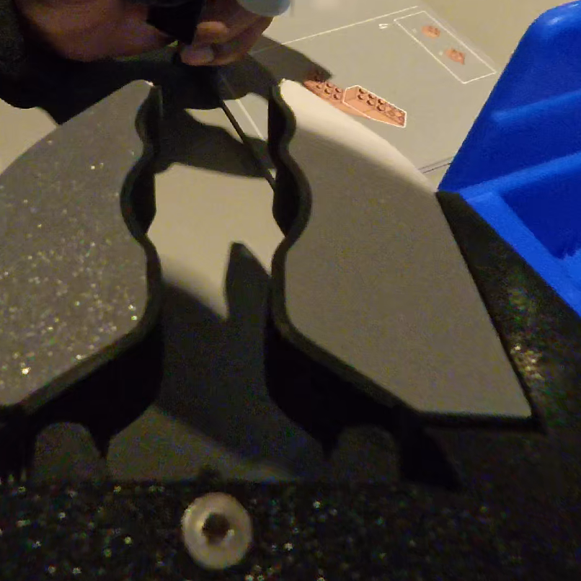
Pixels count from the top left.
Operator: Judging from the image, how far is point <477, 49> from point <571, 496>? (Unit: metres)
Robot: 0.258
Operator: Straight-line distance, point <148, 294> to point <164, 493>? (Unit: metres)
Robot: 0.026
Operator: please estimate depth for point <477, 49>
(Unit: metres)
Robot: 0.276
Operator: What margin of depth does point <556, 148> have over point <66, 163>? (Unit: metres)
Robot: 0.073
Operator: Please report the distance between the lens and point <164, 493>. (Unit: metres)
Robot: 0.058
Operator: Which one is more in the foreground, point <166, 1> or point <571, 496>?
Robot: point <571, 496>
